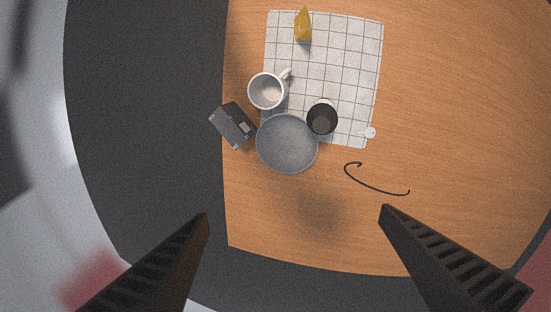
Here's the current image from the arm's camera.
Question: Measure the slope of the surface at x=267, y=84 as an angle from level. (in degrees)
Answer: ~0 deg.

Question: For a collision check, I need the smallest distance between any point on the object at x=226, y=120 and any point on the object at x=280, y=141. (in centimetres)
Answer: ~0.5 cm.

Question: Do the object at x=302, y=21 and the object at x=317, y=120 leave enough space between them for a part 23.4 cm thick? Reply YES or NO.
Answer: NO.

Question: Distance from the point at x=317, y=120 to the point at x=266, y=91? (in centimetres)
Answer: ~19.3 cm.

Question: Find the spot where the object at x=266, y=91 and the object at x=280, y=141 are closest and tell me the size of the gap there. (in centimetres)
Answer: ~1.7 cm.

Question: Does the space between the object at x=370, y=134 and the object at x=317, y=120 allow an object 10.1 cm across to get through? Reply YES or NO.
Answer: NO.

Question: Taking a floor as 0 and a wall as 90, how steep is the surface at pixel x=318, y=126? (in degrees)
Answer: ~0 deg.

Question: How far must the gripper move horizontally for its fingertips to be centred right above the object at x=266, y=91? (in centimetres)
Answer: ~12.1 cm.

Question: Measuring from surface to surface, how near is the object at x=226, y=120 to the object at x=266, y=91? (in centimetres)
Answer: ~6.0 cm.

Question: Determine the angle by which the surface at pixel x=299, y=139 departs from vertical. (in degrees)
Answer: ~89 deg.

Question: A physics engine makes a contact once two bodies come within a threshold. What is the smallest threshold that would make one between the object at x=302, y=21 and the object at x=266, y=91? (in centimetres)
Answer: ~6.8 cm.

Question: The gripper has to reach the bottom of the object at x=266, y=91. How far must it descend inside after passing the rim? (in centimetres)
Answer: ~6.8 cm.

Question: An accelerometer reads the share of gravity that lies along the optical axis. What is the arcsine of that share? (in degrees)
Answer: ~63 deg.

